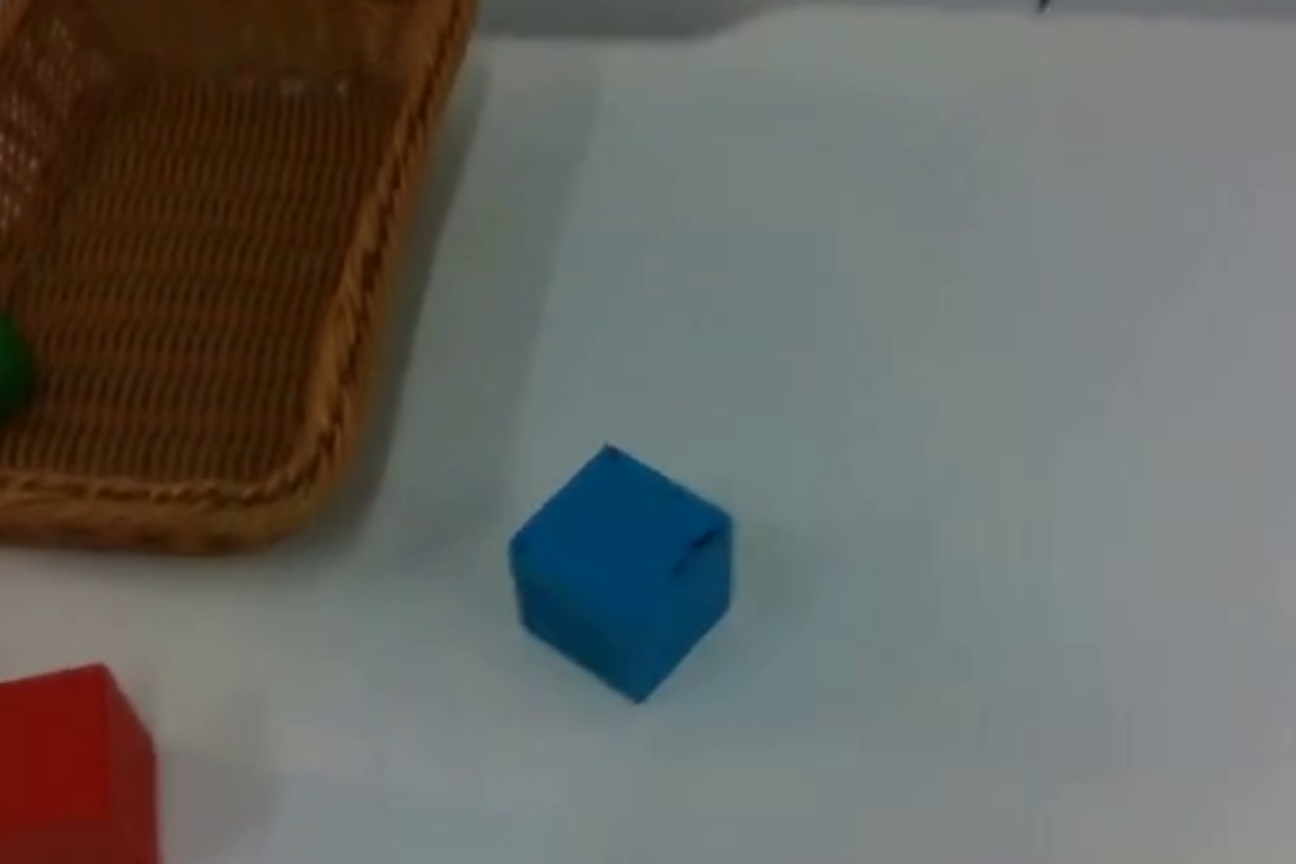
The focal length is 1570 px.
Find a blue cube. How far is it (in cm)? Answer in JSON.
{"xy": [619, 567], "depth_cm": 46.3}
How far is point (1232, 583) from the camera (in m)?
0.502
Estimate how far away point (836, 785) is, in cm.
47.0
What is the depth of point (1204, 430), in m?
0.540
